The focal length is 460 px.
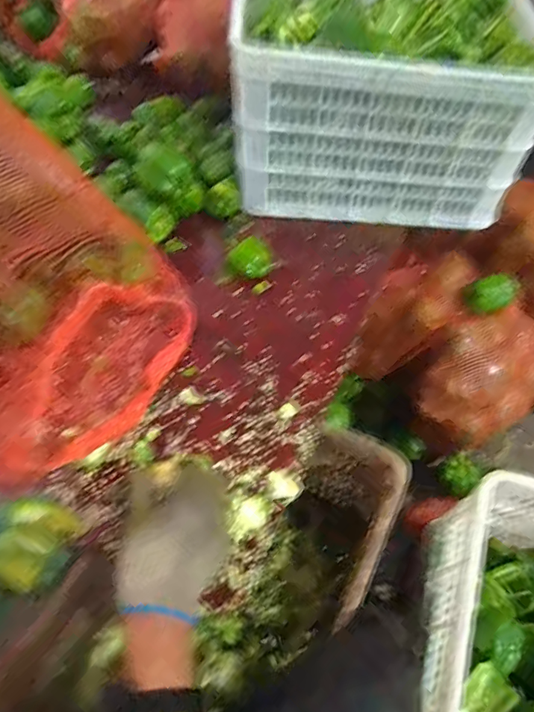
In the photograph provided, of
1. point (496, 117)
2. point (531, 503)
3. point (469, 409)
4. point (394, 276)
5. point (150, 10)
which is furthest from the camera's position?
point (150, 10)

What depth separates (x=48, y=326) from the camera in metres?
0.679

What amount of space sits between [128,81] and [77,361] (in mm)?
765

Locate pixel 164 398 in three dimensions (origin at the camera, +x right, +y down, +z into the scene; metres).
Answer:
(-0.142, 0.061, 0.659)

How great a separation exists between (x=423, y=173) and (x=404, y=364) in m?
0.343

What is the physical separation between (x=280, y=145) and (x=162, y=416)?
48.7 cm

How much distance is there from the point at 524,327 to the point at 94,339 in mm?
780

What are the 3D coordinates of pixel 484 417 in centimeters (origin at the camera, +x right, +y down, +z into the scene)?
(40.8, 11.6, 83.5)

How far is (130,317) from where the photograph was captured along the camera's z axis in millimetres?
725

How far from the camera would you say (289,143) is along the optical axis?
0.792m

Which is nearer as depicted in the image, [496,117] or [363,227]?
[496,117]

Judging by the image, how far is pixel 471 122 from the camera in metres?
0.743

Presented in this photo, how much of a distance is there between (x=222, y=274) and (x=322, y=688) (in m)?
0.685

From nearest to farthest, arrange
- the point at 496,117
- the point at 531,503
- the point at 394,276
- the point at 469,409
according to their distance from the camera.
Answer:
1. the point at 531,503
2. the point at 496,117
3. the point at 469,409
4. the point at 394,276

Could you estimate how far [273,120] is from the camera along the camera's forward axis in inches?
30.05

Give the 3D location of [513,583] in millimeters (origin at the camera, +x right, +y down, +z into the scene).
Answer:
(396, 366, 694)

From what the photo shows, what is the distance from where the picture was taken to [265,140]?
31.04 inches

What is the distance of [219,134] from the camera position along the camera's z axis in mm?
945

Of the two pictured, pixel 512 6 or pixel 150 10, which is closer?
pixel 512 6

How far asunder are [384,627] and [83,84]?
1.223m

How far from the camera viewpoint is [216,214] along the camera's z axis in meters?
0.869

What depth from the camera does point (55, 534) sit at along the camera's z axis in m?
0.489
